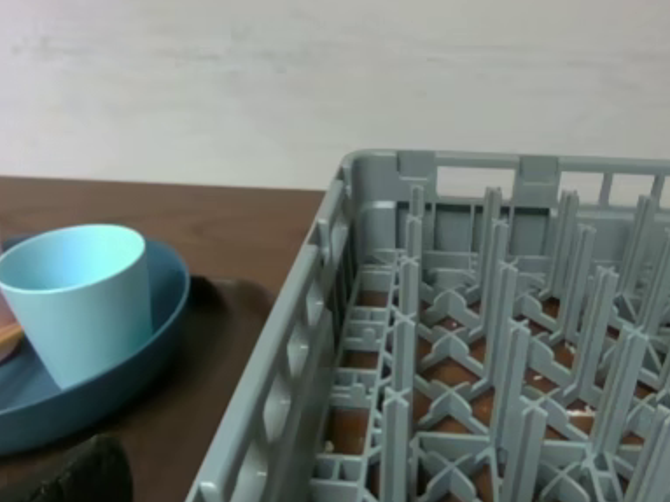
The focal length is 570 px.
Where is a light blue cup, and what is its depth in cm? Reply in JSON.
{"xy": [67, 310], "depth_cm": 28.6}
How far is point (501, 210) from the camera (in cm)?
44.9
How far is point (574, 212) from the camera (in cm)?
43.6
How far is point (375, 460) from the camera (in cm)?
28.3
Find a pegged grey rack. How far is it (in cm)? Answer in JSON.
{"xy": [513, 387], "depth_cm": 27.2}
